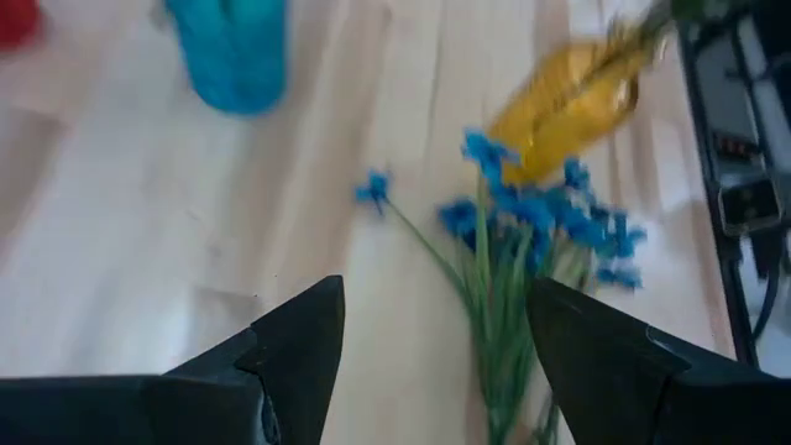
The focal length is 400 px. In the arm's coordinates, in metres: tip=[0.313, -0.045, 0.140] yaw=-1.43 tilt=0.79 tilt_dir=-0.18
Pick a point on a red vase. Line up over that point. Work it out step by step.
Red vase: pixel (26, 24)
Where the gripper would land: (345, 347)
Error right in the image ≈ -0.204 m
Error up in the image ≈ 0.179 m
Image right, in the arm's axes = (cos(yaw), sin(yaw)) = (cos(-1.43), sin(-1.43)) = (0.140, -0.990)
Image up, in the arm's axes = (-sin(yaw), cos(yaw)) = (0.990, 0.140)
Move = error right × image right + error up × image up = -0.204 × (0.140, -0.990) + 0.179 × (0.990, 0.140) = (0.149, 0.227) m
New position = tip + move = (0.313, -0.045) + (0.149, 0.227) = (0.462, 0.182) m
Distance to move = √(0.149² + 0.227²) = 0.272 m
Lined up already (within 0.02 m)? 0.272 ≥ 0.02, so no
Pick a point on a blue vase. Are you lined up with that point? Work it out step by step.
Blue vase: pixel (231, 30)
Where the gripper would land: (345, 347)
Error right in the image ≈ -0.080 m
Error up in the image ≈ 0.152 m
Image right, in the arm's axes = (cos(yaw), sin(yaw)) = (cos(-1.43), sin(-1.43)) = (0.140, -0.990)
Image up, in the arm's axes = (-sin(yaw), cos(yaw)) = (0.990, 0.140)
Move = error right × image right + error up × image up = -0.080 × (0.140, -0.990) + 0.152 × (0.990, 0.140) = (0.139, 0.100) m
New position = tip + move = (0.313, -0.045) + (0.139, 0.100) = (0.452, 0.055) m
Distance to move = √(0.139² + 0.100²) = 0.171 m
Lined up (within 0.02 m)? 0.171 ≥ 0.02, so no
